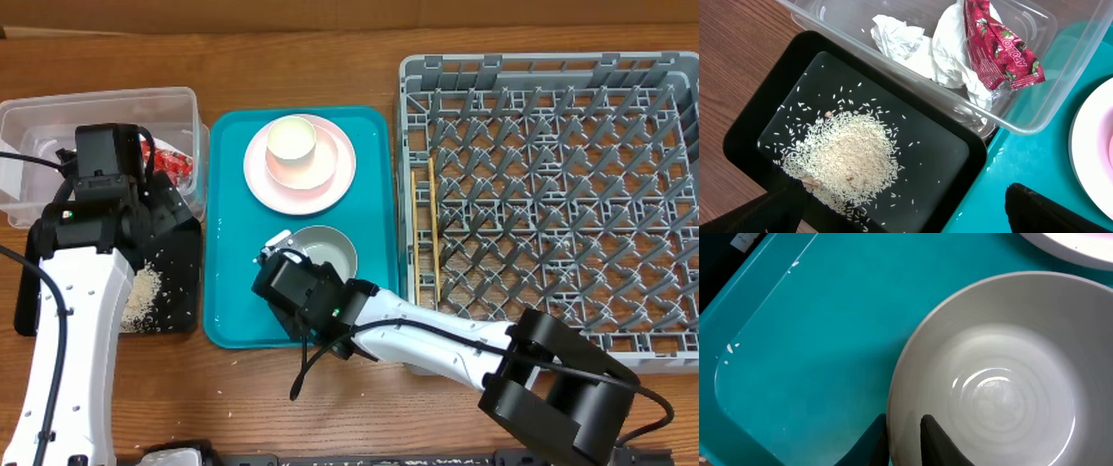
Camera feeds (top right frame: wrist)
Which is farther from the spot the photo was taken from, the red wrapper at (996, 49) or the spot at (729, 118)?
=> It would be the spot at (729, 118).
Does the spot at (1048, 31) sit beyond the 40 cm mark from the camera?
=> No.
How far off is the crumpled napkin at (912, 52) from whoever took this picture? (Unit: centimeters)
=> 23.0 cm or so.
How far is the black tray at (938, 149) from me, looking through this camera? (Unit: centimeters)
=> Looks like 26.5 cm.
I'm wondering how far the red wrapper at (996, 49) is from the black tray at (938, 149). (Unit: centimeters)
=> Around 13.2 cm, point to point.
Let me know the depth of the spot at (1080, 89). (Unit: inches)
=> Depth: 10.1 in.
